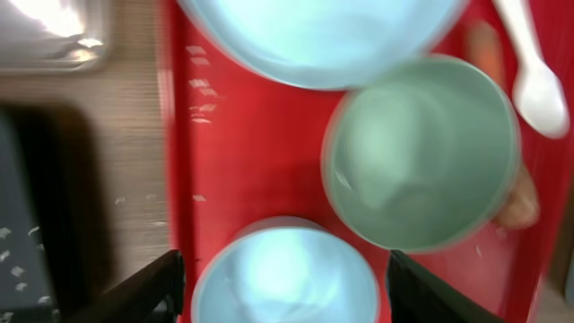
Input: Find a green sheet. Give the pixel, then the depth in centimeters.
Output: I don't see the green sheet anywhere in the frame.
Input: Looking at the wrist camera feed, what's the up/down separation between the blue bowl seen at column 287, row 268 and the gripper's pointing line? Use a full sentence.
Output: On the wrist cam picture, the blue bowl seen at column 287, row 268 is away from where the fingers aim, vertically, by 10.3cm down.
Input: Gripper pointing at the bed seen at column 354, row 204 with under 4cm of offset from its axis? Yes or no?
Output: I don't see a bed.
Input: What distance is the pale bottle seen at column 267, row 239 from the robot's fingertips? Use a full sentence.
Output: I'd need a view that shows the pale bottle, and this one doesn't.
